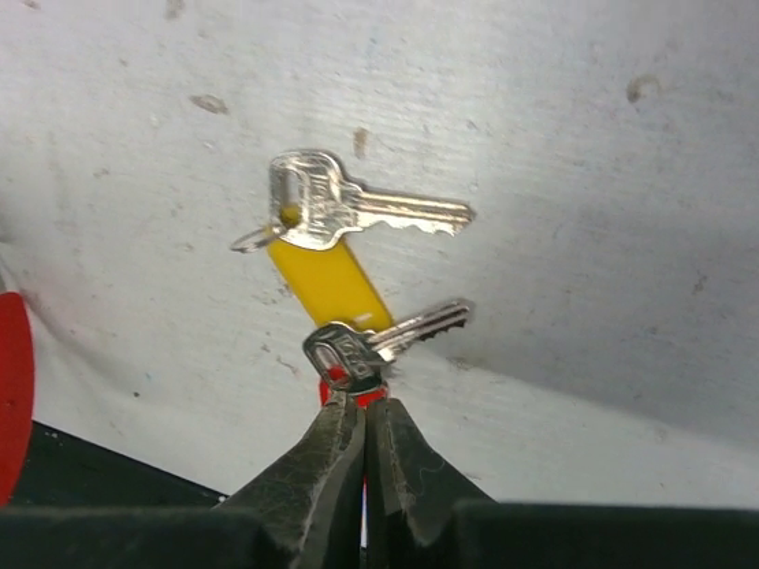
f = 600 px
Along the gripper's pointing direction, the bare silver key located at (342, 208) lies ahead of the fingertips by 4 centimetres.
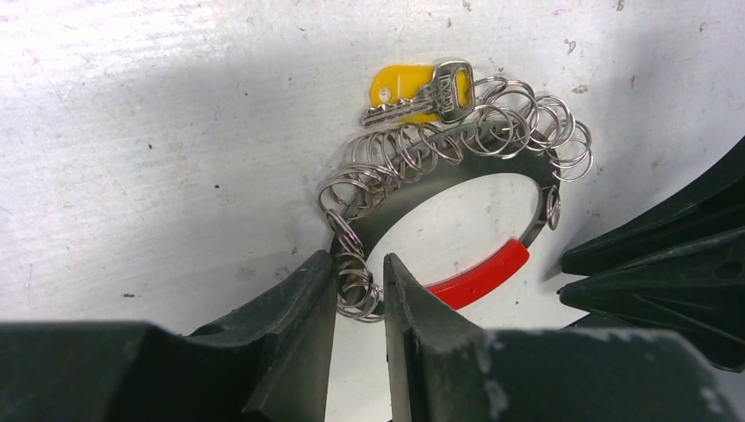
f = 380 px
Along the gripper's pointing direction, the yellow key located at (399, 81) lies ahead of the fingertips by 6 centimetres.
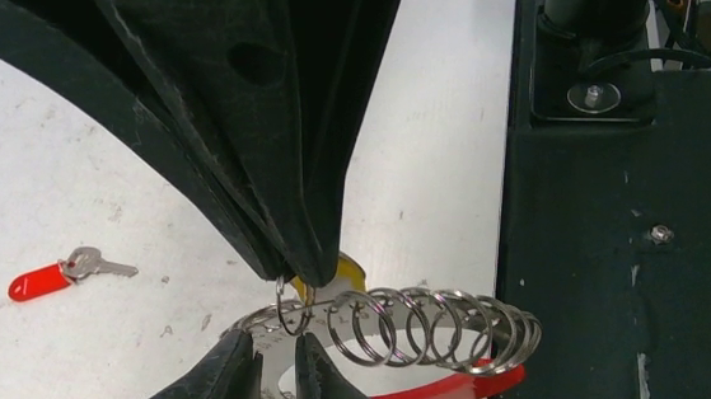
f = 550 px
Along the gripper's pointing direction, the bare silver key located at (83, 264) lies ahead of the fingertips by 15 centimetres.
